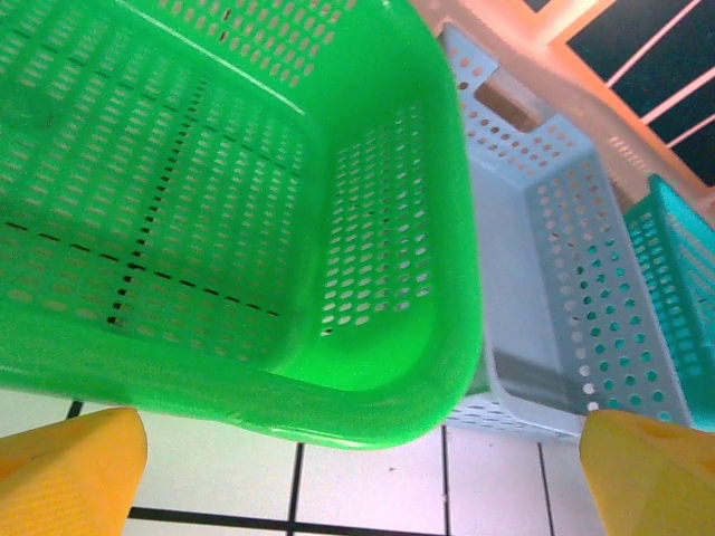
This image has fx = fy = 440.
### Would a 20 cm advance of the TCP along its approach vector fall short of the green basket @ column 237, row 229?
No

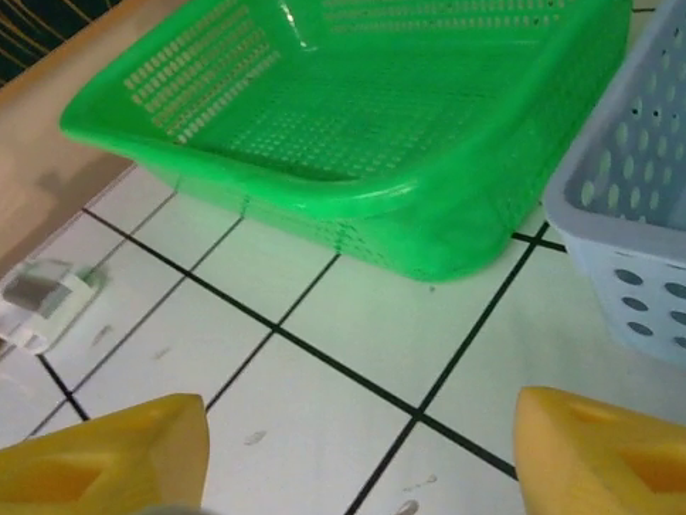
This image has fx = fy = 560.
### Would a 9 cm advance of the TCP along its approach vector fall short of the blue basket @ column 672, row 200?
Yes

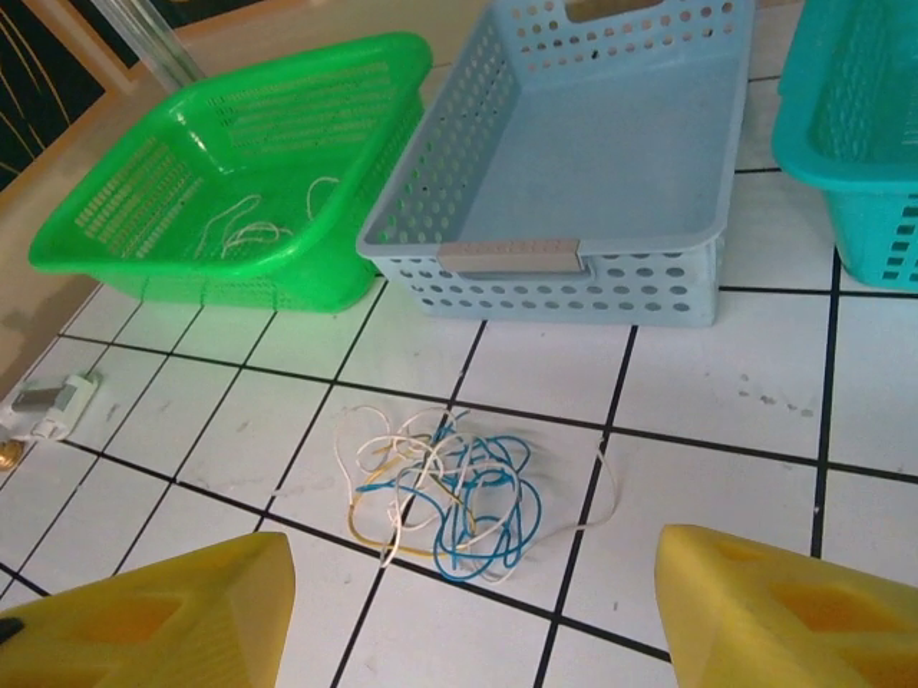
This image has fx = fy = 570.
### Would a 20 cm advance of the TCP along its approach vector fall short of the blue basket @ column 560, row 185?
Yes

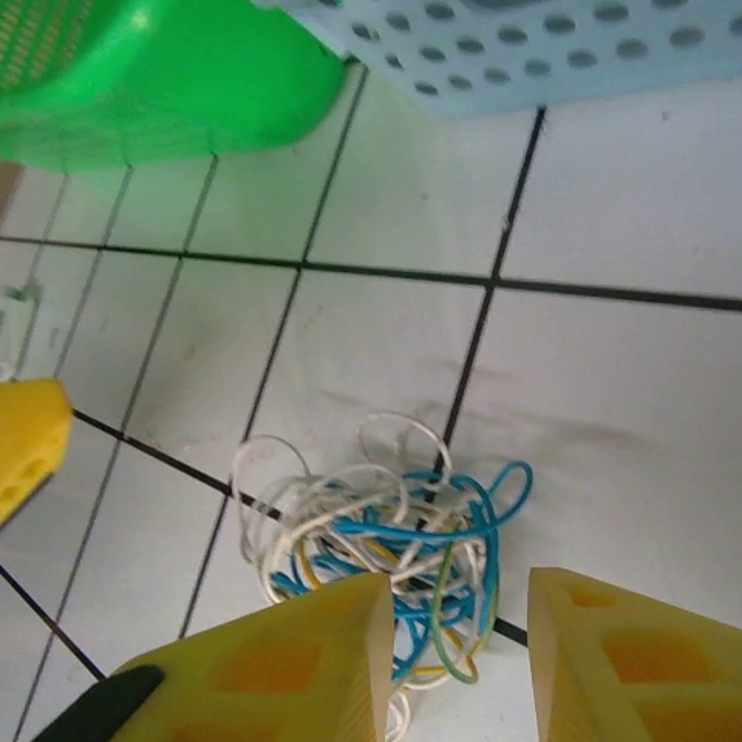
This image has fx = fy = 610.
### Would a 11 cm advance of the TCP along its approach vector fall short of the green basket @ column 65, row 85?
Yes

